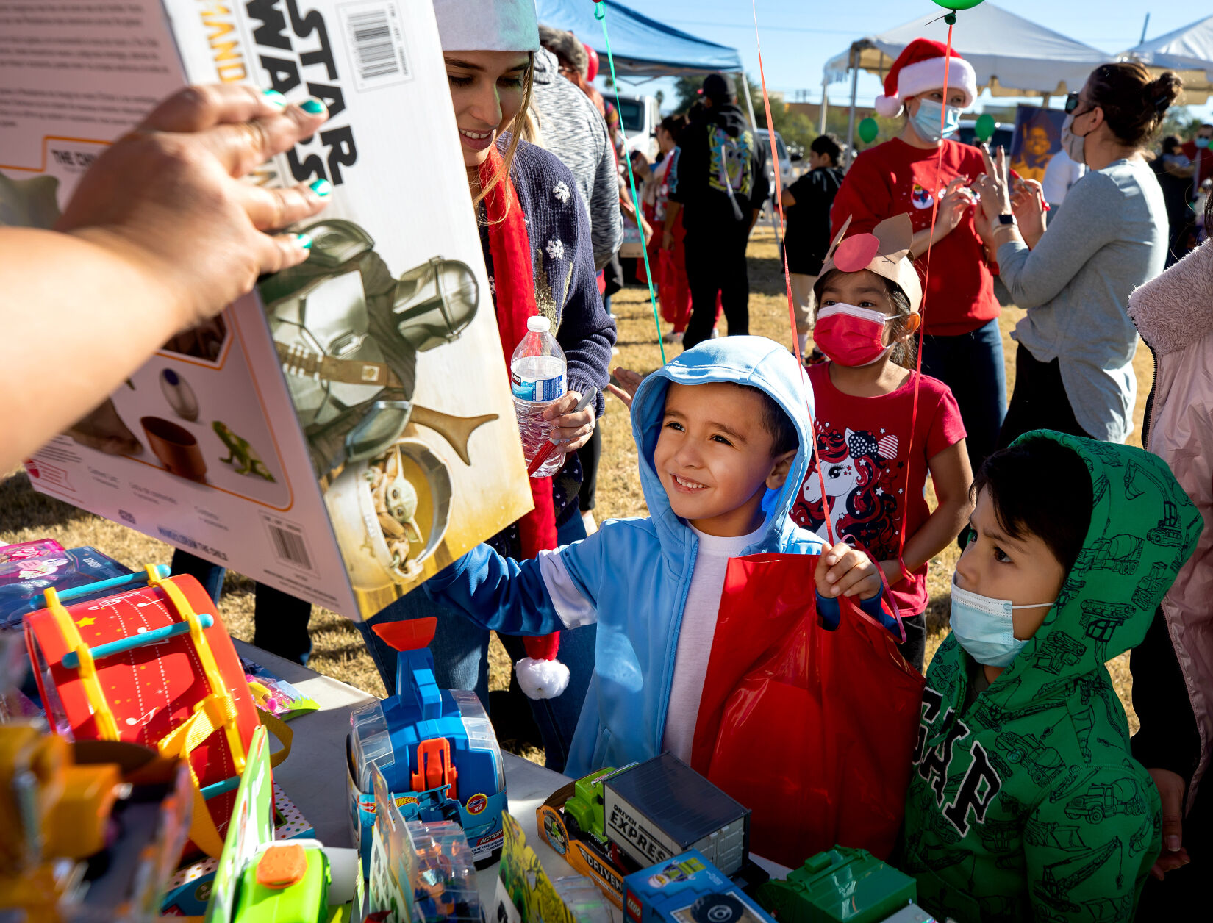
Query: Edge to edge, how wide is the toy drum?
Result: 0.25 metres.
Query: Need depth of the red scarf from the camera.
Result: 1.45 metres.
Query: The blue plastic toy at column 427, row 749 width?
Result: 0.15 metres.
Query: Length of the blue plastic toy at column 427, row 749?
Result: 0.25 metres.
